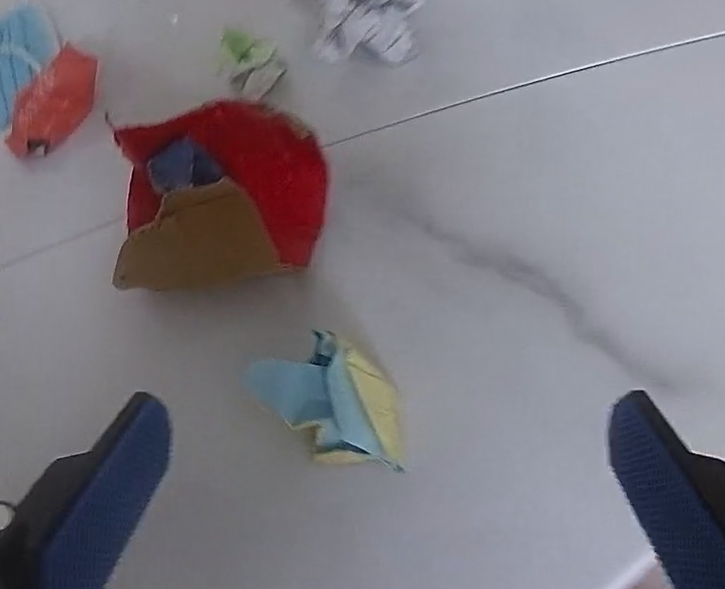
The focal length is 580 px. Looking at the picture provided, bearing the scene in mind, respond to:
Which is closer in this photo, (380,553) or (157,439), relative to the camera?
(157,439)

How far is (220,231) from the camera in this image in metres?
0.198

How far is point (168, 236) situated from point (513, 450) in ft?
0.464

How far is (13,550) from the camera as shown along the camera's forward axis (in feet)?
0.232

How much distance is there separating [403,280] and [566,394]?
7.7 cm

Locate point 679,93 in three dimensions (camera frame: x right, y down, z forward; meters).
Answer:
(0.156, -0.097, 0.245)

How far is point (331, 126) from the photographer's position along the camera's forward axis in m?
0.270

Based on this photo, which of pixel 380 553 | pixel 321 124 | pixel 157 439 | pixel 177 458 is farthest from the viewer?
pixel 321 124

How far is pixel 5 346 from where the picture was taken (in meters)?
0.249

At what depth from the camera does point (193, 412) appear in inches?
8.63

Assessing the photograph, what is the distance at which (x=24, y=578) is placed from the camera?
2.72 inches

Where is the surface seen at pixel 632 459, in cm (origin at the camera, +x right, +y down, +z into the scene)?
(5.0, 3.2, 9.8)

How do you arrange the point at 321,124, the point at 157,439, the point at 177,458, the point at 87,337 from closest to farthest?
the point at 157,439
the point at 177,458
the point at 87,337
the point at 321,124

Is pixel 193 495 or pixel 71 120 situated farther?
pixel 71 120

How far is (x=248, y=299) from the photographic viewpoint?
0.237 meters

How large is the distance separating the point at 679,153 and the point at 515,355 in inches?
4.90

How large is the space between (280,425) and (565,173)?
15.7 cm

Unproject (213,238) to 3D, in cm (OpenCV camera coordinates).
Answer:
(-5.2, -1.9, 19.9)

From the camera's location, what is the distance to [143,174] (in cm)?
23.0

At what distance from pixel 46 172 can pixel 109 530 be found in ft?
0.879

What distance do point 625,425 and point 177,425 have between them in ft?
0.559

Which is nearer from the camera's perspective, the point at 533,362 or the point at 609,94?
the point at 533,362

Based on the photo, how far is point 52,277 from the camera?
26.1cm
